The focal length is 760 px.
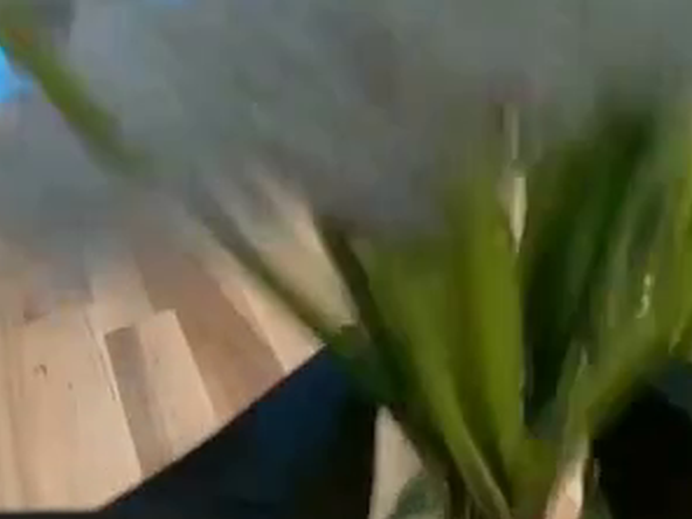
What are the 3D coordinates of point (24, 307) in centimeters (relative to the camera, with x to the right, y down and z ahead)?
(-21.1, 3.1, 52.7)

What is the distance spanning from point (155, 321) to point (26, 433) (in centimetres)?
9.8

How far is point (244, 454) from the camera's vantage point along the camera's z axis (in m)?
0.069

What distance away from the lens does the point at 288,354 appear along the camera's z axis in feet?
1.493

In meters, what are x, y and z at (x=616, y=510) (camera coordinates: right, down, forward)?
(0.033, 0.031, 0.092)

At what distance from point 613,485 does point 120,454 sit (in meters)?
0.364

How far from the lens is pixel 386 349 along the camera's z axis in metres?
0.085

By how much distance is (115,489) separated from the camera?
39.9cm

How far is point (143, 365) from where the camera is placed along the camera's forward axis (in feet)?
1.525

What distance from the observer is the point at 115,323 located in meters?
0.500

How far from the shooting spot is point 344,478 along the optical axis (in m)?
0.078

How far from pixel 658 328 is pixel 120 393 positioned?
40.4 centimetres

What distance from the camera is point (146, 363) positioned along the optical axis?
18.36 inches

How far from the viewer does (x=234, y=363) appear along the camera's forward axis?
1.492 feet

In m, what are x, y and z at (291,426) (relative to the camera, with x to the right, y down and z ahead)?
(-0.005, 0.016, 0.074)
